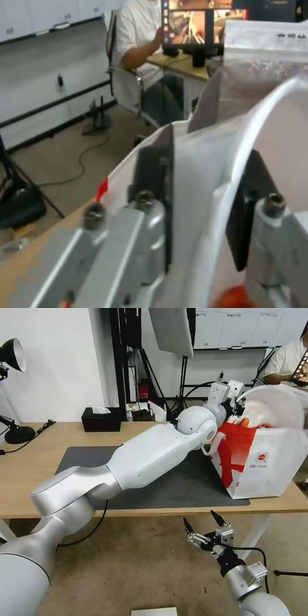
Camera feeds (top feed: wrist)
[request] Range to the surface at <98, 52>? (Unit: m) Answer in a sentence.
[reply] From the viewpoint of this photo, the surface at <98, 52> is 2.94 metres away.
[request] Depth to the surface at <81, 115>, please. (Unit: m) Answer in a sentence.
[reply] The surface at <81, 115> has a depth from the camera of 2.99 metres.
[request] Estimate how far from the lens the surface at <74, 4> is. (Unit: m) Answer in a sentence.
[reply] The distance from the camera to the surface at <74, 4> comes out to 2.44 metres.
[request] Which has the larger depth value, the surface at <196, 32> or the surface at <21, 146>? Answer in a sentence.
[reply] Out of the surface at <196, 32> and the surface at <21, 146>, the one further from the camera is the surface at <21, 146>.
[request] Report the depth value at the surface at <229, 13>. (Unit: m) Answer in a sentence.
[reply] The surface at <229, 13> has a depth from the camera of 1.09 metres.
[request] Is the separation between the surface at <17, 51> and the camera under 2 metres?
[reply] No.
